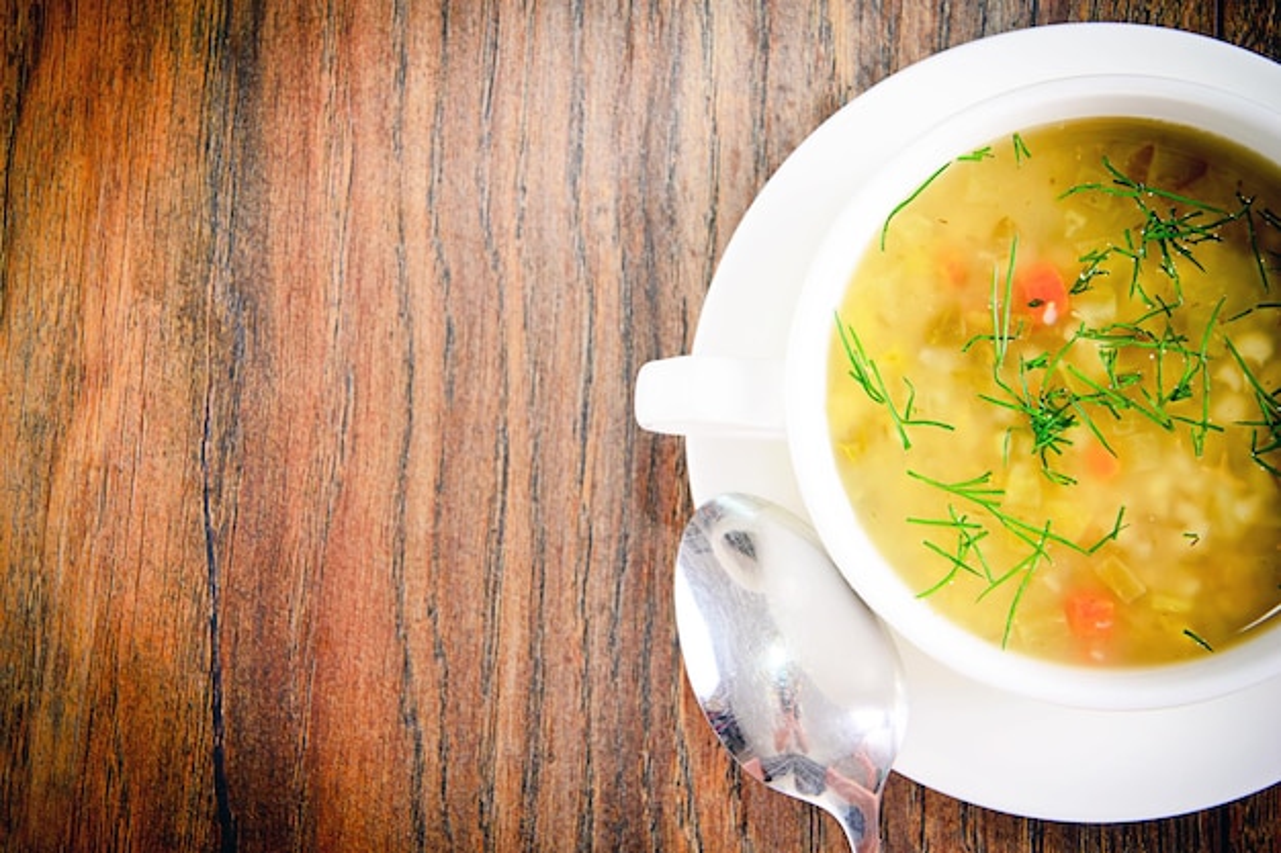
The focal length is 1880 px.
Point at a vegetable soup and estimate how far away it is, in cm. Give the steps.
Pixel: (1075, 393)
Edges: (1071, 123), (1083, 659)
Span in pixels = sqrt((1083 - 1071)^2 + (659 - 123)^2) = 536 px
Physical span: about 11.1 cm
Depth = focal length * physical span / span in pixels = 1880 * 11.1 / 536 = 38.9 cm
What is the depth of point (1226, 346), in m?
0.384
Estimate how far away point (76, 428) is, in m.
0.485
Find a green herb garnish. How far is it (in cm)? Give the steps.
Pixel: (878, 385)
Edges: (837, 316), (915, 426)
Span in pixels = sqrt((915 - 837)^2 + (426 - 316)^2) = 135 px
Physical span: about 2.8 cm
Depth = focal length * physical span / span in pixels = 1880 * 2.8 / 135 = 39.0 cm
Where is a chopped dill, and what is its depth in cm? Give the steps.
Pixel: (979, 532)
Edges: (909, 518), (1093, 553)
Span in pixels = sqrt((1093 - 909)^2 + (553 - 518)^2) = 187 px
Physical span: about 3.9 cm
Depth = focal length * physical span / span in pixels = 1880 * 3.9 / 187 = 39.2 cm
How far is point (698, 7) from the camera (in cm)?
45.3
